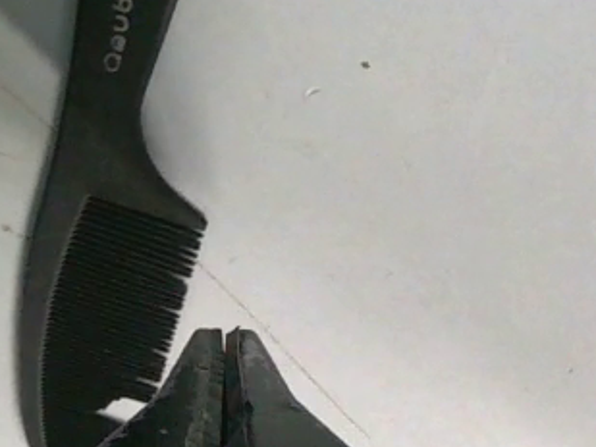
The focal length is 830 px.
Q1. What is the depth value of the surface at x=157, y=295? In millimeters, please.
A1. ~178 mm

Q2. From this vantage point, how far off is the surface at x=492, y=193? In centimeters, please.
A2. ~14.6 cm

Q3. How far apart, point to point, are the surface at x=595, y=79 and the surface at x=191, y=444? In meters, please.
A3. ~0.083 m

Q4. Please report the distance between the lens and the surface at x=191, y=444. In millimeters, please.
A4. ~89 mm

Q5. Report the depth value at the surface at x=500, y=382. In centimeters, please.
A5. ~17.7 cm

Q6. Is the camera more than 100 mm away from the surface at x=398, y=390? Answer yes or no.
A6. yes

